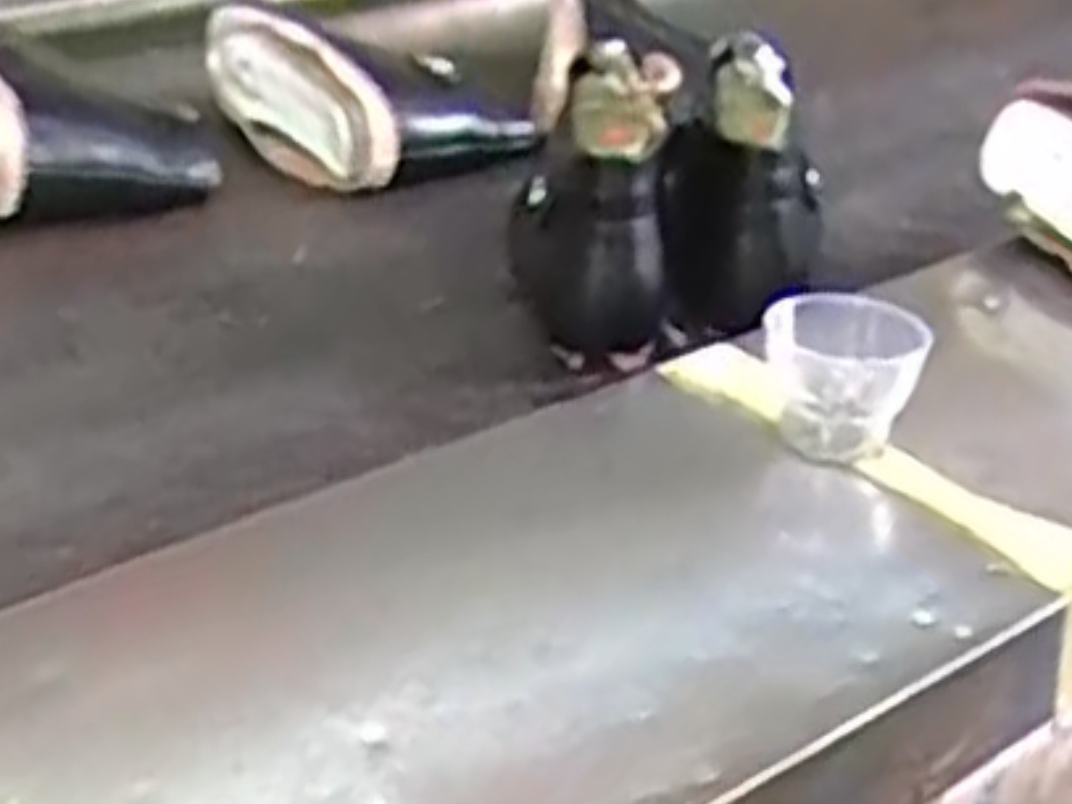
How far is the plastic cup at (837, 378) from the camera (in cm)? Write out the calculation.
Opposite edges: (847, 293), (847, 464)
True span: about 7.2 cm
Apparent span = 464 - 293 = 171 px
Focal length: about 1650 px
Distance = focal length * true span / apparent span = 1650 * 7.2 / 171 = 69.5 cm
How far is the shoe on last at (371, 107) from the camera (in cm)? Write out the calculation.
Opposite edges: (204, 39), (537, 143)
True span: about 22.8 cm
Apparent span = sqrt((537 - 204)^2 + (143 - 39)^2) = 349 px
Distance = focal length * true span / apparent span = 1650 * 22.8 / 349 = 107.8 cm
